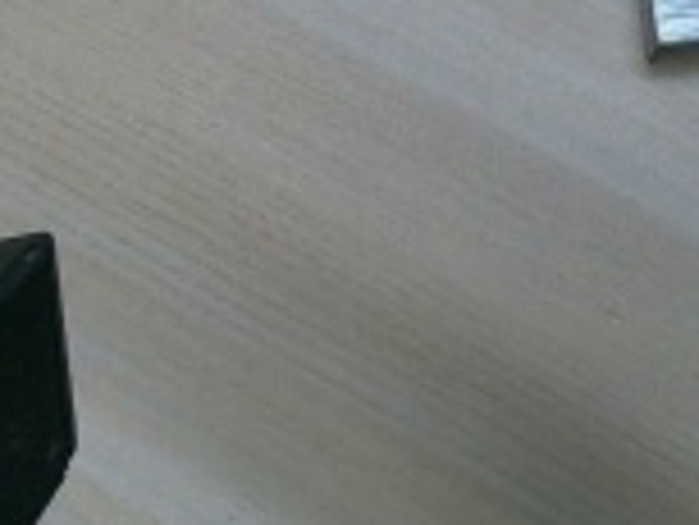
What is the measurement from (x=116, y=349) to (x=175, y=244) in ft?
0.063

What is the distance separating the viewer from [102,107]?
171 millimetres

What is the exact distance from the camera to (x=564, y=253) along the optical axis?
157mm

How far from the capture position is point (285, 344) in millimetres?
159

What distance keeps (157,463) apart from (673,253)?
0.286 feet

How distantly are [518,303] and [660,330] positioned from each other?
0.074 feet

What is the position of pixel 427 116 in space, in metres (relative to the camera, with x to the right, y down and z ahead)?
(0.013, -0.024, 0.164)

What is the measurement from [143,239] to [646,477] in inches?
3.46

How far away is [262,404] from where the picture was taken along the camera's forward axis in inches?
6.22

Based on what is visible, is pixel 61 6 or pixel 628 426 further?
pixel 61 6

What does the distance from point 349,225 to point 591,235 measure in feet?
0.128

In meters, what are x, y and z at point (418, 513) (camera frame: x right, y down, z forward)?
(0.011, 0.038, 0.152)

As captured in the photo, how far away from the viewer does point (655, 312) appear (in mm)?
153

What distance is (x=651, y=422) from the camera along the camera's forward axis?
0.492 ft

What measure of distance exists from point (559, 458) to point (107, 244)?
80mm

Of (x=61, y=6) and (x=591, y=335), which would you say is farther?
(x=61, y=6)

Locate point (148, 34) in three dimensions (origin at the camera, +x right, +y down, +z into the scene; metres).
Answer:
(-0.034, -0.040, 0.173)

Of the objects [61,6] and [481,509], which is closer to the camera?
[481,509]

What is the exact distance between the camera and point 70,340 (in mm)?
163

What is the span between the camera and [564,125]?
16.1cm

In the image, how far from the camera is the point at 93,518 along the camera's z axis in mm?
158
